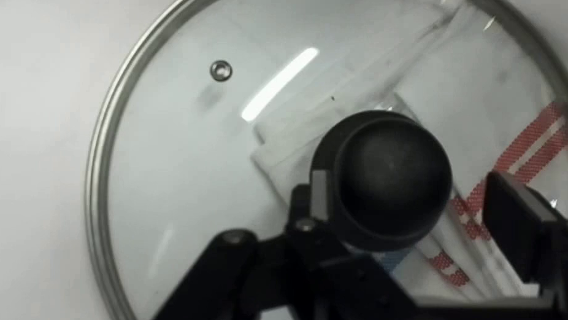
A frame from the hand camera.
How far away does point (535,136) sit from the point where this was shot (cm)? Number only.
21.8
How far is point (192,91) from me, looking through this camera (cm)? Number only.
23.5
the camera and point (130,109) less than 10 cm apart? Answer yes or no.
No
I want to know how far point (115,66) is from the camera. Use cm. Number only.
22.8
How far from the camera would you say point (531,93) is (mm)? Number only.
219
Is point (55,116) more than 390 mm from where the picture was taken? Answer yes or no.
No
